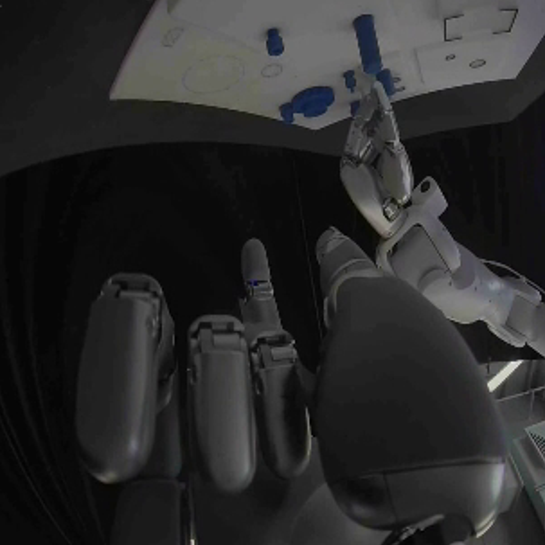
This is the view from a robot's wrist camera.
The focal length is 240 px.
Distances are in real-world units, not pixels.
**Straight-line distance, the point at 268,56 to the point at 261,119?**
approximately 169 millimeters

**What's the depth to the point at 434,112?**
approximately 419 millimeters

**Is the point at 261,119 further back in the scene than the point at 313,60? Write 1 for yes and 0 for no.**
1

